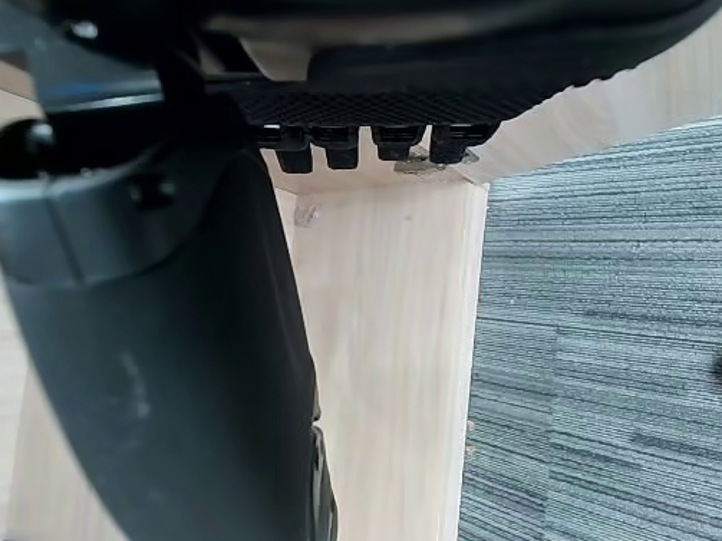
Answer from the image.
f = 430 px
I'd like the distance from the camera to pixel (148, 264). About 4.8 cm from the camera.
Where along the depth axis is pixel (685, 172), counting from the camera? 54.2 cm.
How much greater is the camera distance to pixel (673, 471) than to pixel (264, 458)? 44.5 cm farther.
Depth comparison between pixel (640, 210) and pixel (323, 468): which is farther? Pixel (640, 210).
